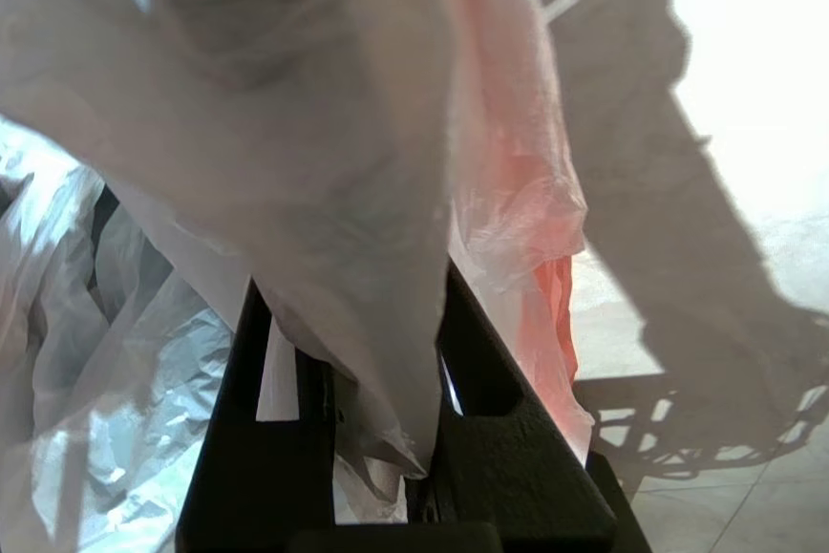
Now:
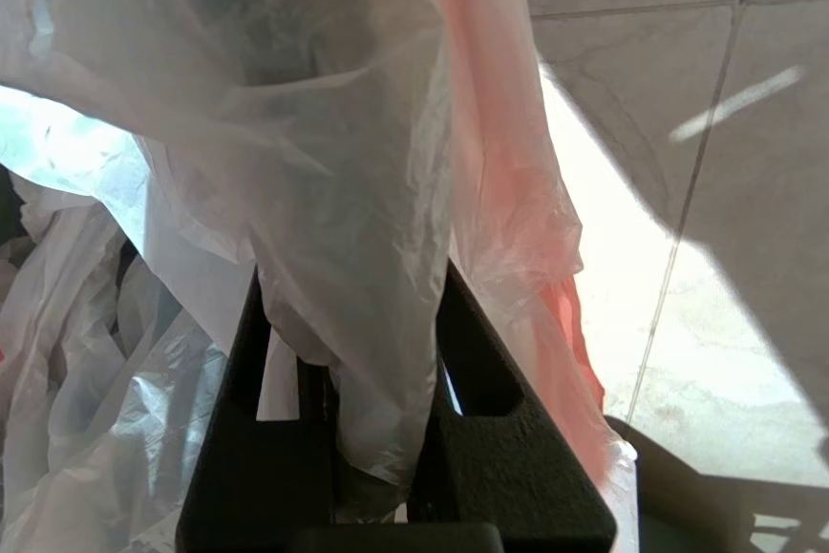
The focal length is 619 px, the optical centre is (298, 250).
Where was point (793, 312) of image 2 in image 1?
[597, 236]
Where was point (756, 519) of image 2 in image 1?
[601, 415]
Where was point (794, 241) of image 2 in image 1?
[585, 175]
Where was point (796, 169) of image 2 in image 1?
[575, 115]
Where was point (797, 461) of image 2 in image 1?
[625, 362]
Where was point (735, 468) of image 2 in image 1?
[580, 378]
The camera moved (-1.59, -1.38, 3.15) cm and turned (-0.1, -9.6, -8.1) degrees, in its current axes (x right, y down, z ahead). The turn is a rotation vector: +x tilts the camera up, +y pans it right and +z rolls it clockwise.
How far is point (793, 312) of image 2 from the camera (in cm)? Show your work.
Same point in image 1: (597, 236)
Lens distortion: too large to triangulate
Estimated depth ≈ 38.2 cm
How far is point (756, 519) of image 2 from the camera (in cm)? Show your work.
Same point in image 1: (601, 415)
Lens distortion: too large to triangulate
Estimated depth ≈ 49.8 cm
